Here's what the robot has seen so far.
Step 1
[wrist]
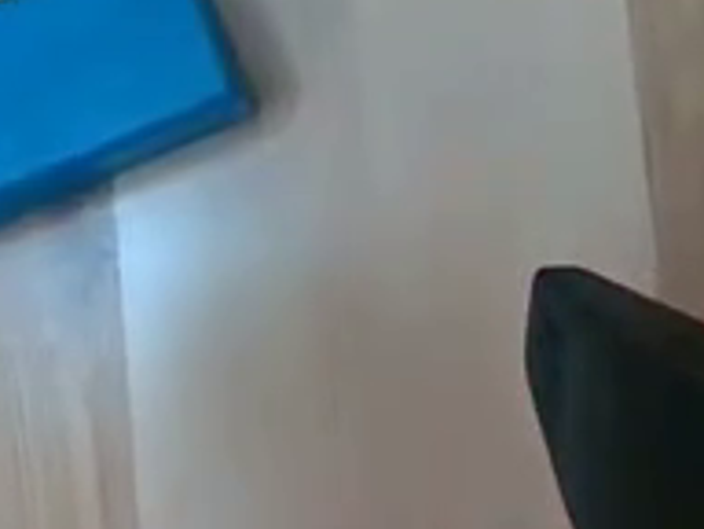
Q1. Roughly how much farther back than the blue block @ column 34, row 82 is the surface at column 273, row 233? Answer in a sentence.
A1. The surface at column 273, row 233 sits 2.8 cm further back.

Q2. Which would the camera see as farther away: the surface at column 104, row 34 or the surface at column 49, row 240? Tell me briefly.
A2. The surface at column 49, row 240.

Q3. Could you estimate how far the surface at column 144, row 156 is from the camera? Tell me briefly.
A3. Roughly 18.9 cm.

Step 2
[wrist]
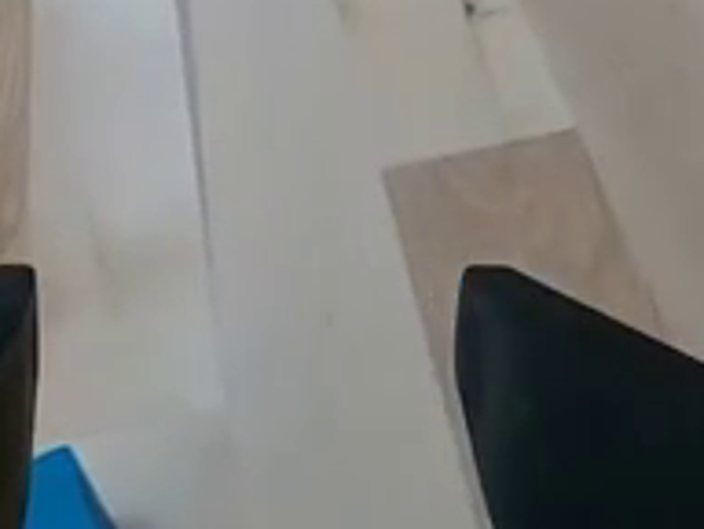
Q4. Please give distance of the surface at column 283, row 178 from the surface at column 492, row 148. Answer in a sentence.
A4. They're about 4.9 cm apart.

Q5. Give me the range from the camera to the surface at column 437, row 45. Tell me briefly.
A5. 30.9 cm or so.

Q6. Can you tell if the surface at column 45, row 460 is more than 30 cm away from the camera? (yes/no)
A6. No

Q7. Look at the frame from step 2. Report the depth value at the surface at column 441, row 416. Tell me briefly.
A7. Roughly 24.5 cm from the viewpoint.

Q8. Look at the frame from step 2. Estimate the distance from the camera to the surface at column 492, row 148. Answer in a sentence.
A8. The camera is 28.5 cm from the surface at column 492, row 148.

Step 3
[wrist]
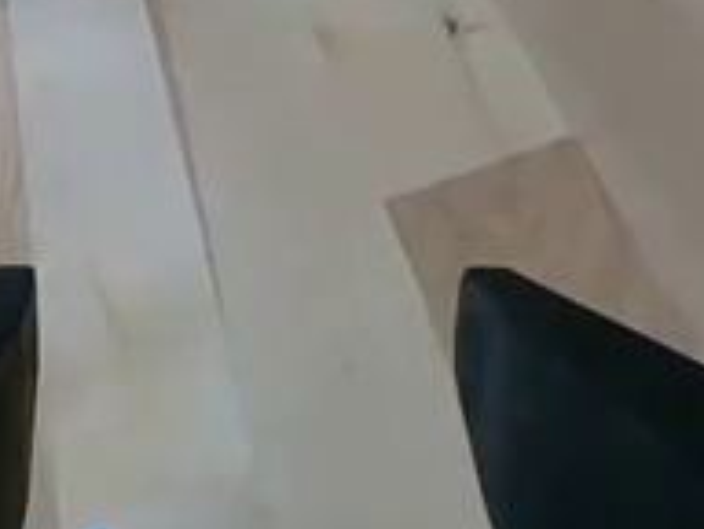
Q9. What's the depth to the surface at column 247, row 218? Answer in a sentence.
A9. Its depth is about 28.9 cm.

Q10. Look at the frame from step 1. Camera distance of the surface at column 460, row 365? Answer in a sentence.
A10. Its depth is about 20.1 cm.

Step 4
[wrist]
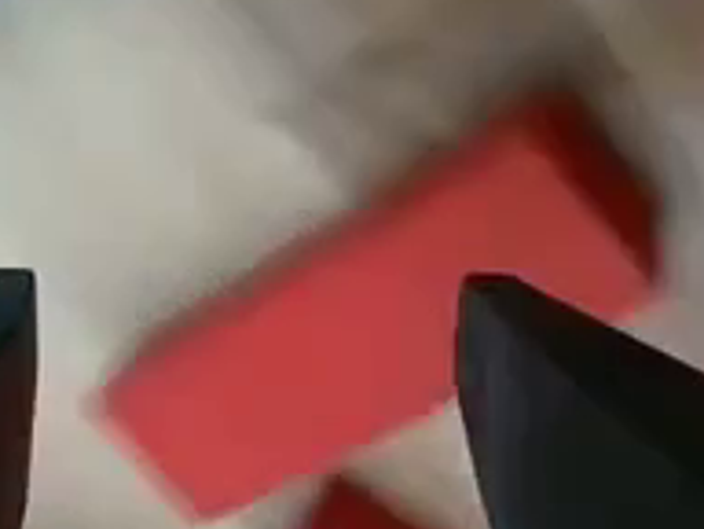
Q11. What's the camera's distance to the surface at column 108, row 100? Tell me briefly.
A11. 16.0 cm from the camera.

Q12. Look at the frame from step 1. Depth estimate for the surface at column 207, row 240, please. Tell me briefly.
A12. Roughly 20.2 cm from the viewpoint.

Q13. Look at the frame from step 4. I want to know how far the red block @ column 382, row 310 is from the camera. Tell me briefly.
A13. Approximately 14.8 cm.

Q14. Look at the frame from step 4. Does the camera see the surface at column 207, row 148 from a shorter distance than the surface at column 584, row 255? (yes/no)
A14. No

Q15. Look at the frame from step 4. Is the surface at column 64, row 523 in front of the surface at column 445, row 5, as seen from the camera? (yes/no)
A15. No

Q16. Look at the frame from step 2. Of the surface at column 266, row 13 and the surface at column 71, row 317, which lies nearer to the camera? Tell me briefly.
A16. Going with the surface at column 71, row 317.

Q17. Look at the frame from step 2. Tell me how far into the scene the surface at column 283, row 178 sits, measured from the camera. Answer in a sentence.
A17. The surface at column 283, row 178 sits about 28.9 cm away.

